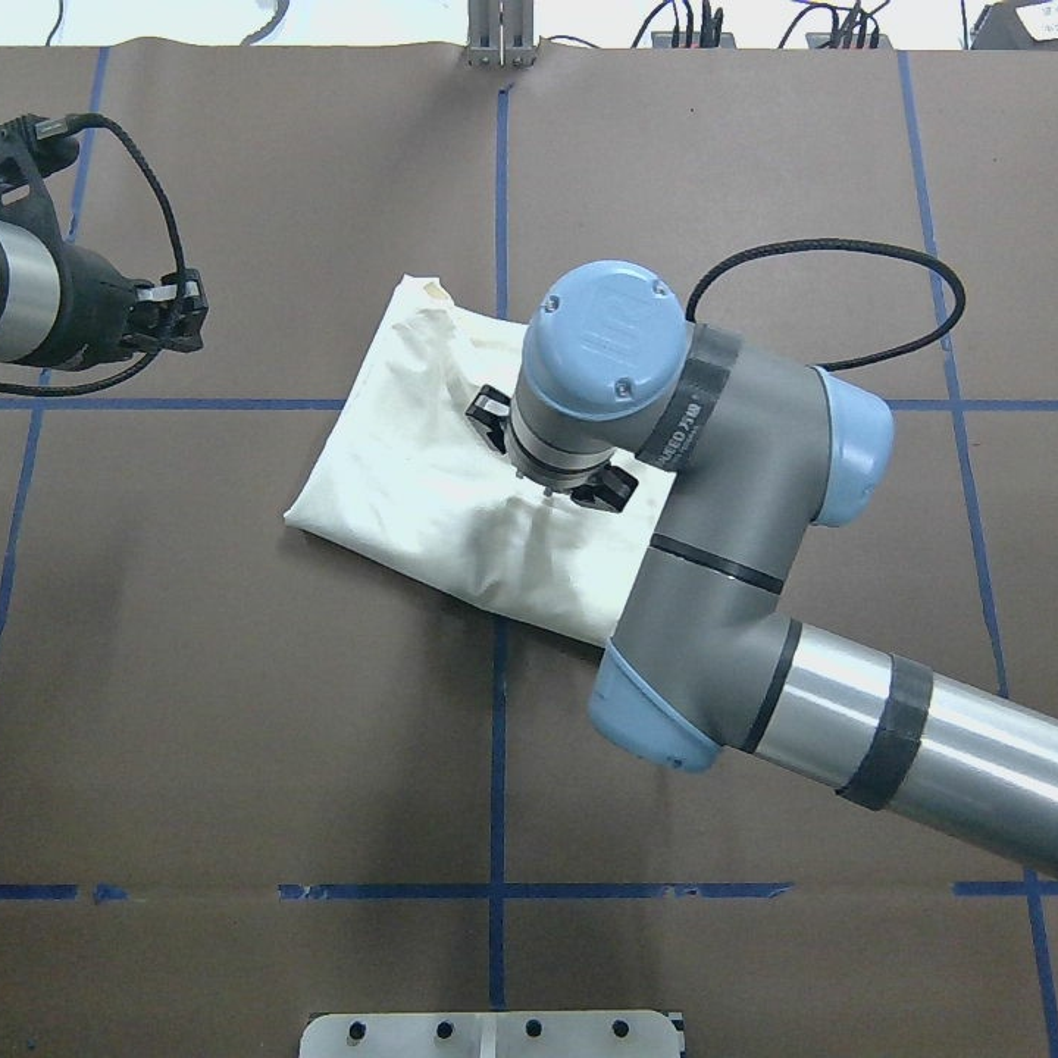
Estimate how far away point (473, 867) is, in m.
0.763
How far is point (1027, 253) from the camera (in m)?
0.963
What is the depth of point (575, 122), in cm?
101.4
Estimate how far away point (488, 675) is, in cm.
81.4
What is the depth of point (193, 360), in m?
0.910
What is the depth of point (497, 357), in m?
0.894
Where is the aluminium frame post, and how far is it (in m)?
(500, 34), 0.991 m
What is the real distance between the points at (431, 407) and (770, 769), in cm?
40.4
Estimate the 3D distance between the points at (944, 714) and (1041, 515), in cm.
44.3
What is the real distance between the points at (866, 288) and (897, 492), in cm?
20.3
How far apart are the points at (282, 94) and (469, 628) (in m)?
0.581
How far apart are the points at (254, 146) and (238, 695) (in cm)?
53.4
